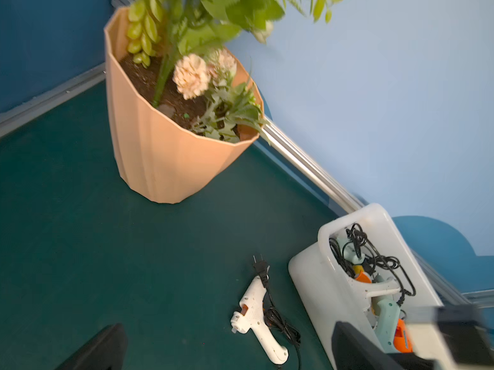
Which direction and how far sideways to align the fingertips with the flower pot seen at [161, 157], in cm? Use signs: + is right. -7.6
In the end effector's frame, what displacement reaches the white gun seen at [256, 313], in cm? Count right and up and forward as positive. [+4.1, -20.8, +16.8]
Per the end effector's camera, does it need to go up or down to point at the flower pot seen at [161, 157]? up
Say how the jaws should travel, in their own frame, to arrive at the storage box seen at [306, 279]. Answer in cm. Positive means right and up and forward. [+13.6, -20.1, +22.6]
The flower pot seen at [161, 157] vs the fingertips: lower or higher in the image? higher
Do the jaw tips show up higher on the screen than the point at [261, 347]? yes
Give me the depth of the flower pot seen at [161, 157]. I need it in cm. 23.3
